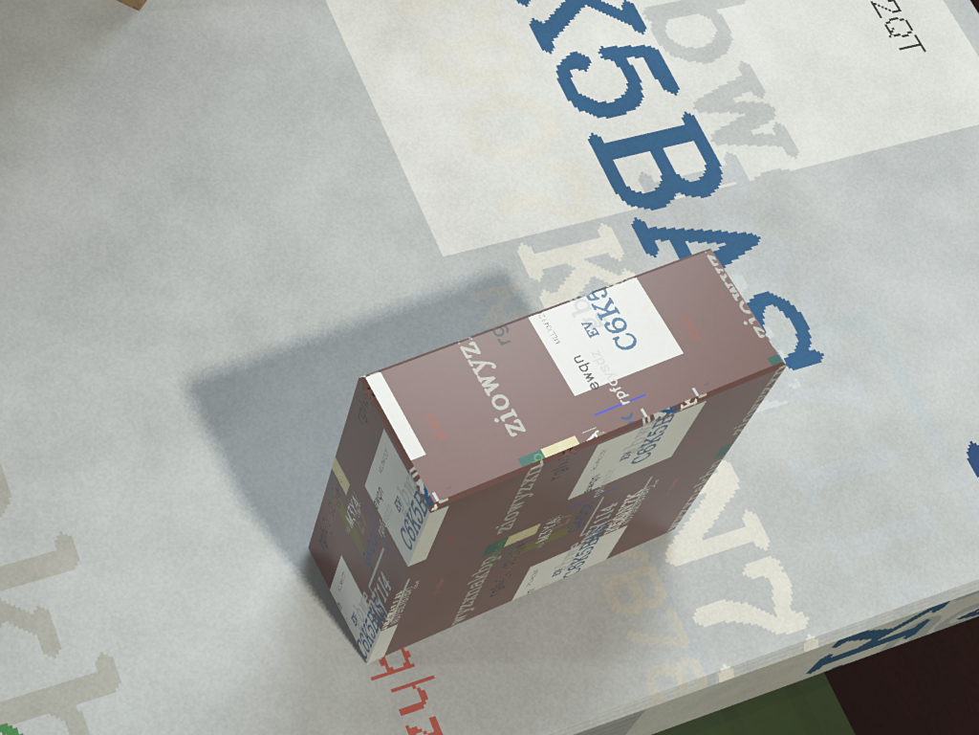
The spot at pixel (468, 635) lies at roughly 15.6 inches from the camera.
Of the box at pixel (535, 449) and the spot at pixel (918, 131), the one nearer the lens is the box at pixel (535, 449).
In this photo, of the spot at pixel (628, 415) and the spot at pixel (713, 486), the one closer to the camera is the spot at pixel (628, 415).
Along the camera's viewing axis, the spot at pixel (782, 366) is 14.0 inches out.
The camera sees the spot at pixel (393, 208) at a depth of 17.6 inches.
